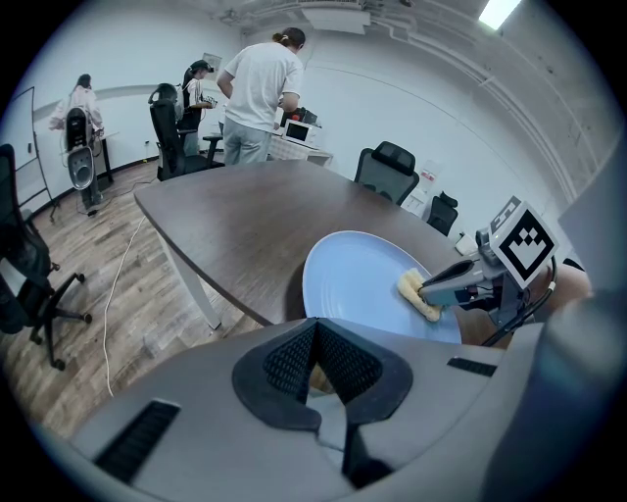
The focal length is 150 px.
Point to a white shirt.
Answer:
(261, 88)

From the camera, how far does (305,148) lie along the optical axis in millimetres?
1613

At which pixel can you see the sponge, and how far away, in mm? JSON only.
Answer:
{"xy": [416, 296], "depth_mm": 190}

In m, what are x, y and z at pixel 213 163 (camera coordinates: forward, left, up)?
(1.122, 0.956, 0.811)

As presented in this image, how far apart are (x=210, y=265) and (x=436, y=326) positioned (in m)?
0.33

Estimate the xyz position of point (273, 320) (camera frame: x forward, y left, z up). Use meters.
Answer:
(0.142, 0.042, -0.073)

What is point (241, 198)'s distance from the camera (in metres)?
0.28

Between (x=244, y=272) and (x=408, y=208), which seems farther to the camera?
(x=408, y=208)

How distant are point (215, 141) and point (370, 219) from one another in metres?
1.38

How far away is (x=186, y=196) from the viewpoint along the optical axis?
226mm

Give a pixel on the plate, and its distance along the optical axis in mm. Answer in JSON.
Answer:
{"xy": [358, 280], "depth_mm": 211}

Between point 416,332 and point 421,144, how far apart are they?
3002 millimetres

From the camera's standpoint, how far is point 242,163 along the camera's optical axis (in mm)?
978

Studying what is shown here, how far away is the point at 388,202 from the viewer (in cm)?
68.0

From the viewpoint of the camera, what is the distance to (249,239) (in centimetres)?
20.8

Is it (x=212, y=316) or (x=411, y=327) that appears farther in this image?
(x=212, y=316)

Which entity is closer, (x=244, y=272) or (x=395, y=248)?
(x=244, y=272)

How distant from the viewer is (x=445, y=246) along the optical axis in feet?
1.81

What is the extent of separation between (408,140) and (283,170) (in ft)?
8.74

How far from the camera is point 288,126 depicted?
5.234 feet
